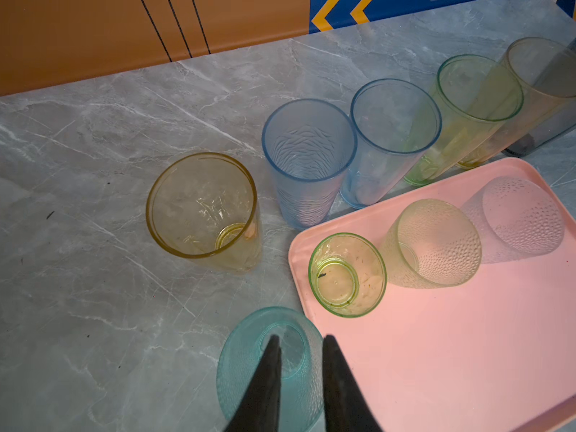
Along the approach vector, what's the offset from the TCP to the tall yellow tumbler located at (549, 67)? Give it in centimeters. 24.7 cm
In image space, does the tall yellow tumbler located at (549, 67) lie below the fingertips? no
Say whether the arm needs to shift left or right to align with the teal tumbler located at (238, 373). left
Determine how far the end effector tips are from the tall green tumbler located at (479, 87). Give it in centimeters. 31.3 cm
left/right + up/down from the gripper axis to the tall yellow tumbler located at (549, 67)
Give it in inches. right 10.9 in, then up 4.0 in
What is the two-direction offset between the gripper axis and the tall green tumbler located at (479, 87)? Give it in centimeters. right 19.3 cm, then up 8.3 cm
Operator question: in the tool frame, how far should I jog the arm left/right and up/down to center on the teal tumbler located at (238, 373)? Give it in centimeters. left 4.6 cm, then down 8.2 cm
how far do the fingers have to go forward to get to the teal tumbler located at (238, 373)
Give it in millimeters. 40 mm
